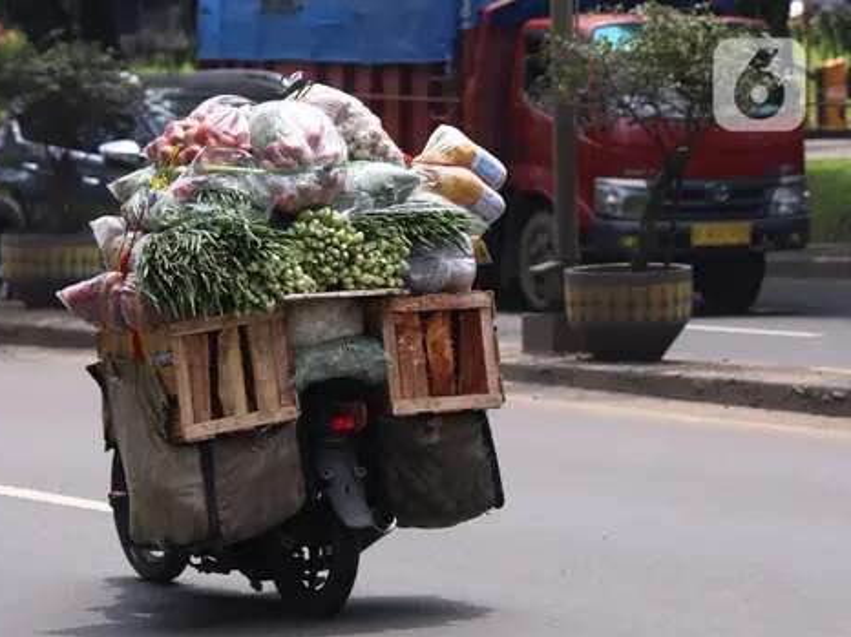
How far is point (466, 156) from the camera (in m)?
12.981
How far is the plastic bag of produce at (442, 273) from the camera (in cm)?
1234.8
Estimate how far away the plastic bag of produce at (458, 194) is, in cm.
1282.8
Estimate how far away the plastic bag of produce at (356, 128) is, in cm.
1276.3
